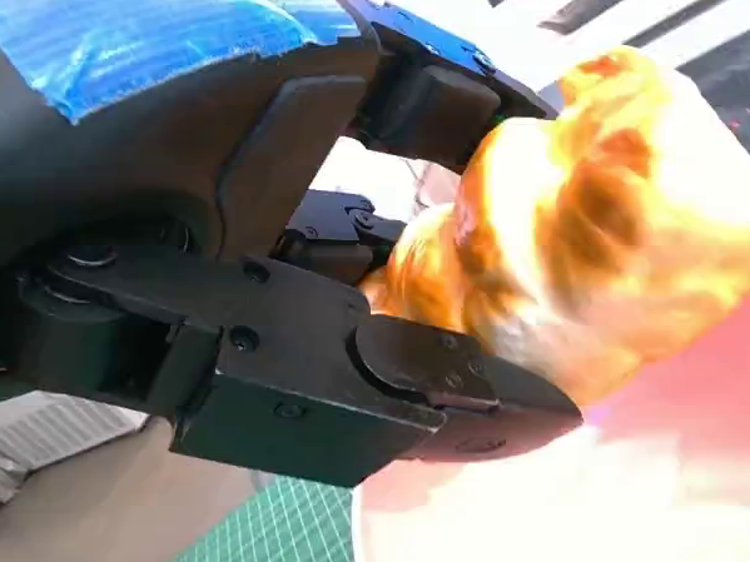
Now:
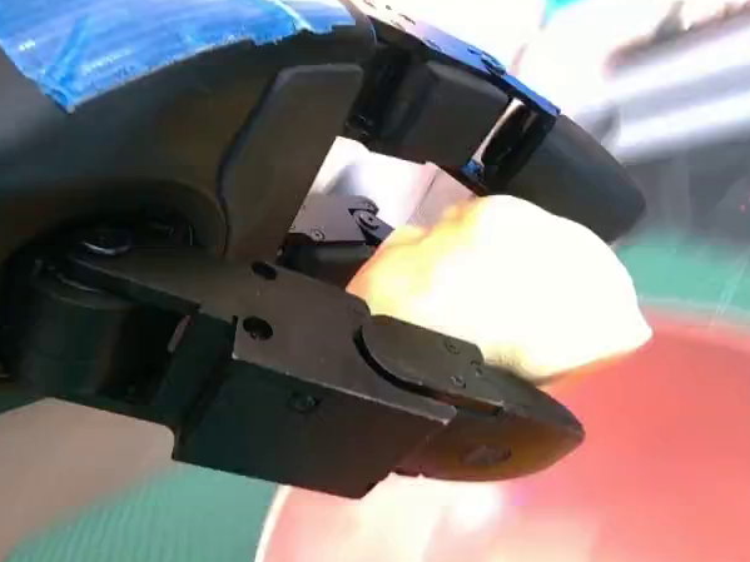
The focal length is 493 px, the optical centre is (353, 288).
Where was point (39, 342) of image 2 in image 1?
on the gripper
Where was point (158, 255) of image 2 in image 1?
on the gripper
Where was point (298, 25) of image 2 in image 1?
moved
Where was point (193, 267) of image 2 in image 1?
on the gripper
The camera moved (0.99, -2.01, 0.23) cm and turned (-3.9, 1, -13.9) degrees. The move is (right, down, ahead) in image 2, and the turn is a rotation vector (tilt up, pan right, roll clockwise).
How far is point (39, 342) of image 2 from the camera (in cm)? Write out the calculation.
Same point in image 1: it moves with the camera, so can't triangulate
Estimated depth: about 5.9 cm
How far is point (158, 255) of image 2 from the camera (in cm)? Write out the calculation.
Same point in image 1: it moves with the camera, so can't triangulate
Estimated depth: about 6.3 cm
